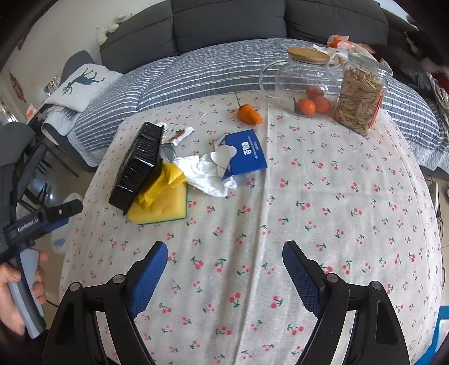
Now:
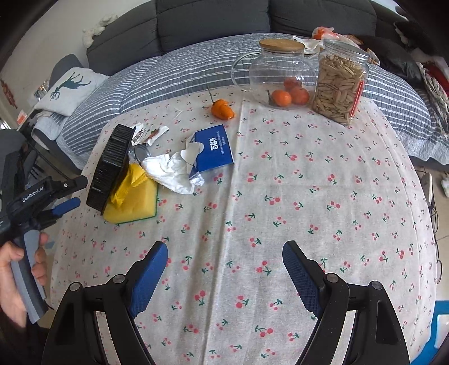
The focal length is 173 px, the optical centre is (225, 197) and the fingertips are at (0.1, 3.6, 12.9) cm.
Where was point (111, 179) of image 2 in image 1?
[142, 178]
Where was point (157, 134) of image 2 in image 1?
[183, 135]
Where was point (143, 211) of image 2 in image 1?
[174, 212]
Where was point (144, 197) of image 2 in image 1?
[176, 198]
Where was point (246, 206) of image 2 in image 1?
[279, 211]
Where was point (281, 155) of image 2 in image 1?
[309, 162]
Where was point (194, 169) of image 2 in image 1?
[228, 172]
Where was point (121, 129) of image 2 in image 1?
[149, 126]
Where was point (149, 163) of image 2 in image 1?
[180, 164]
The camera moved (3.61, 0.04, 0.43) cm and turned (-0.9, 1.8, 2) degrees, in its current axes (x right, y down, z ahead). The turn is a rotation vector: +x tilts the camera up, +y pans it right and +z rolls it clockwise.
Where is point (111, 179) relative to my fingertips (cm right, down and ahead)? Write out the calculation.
In image 1: (142, 178)
Lens distortion: too large to triangulate
Estimated depth ≈ 18.3 cm
Right of the camera ≈ -14.4 cm
Down from the camera ≈ -2.3 cm
Offset = (right, down, depth) − fingertips = (-14.4, -2.3, 18.3) − (0.1, 3.6, 12.9) = (-14.5, -5.9, 5.4) cm
Would the fingertips close on that exact spot? no
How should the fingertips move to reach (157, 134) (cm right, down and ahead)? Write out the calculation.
In image 1: (183, 135)
Lens distortion: too large to triangulate
Estimated depth ≈ 30.0 cm
Right of the camera ≈ -13.2 cm
Down from the camera ≈ -12.1 cm
Offset = (right, down, depth) − fingertips = (-13.2, -12.1, 30.0) − (0.1, 3.6, 12.9) = (-13.3, -15.7, 17.1) cm
Would the fingertips close on that exact spot? no
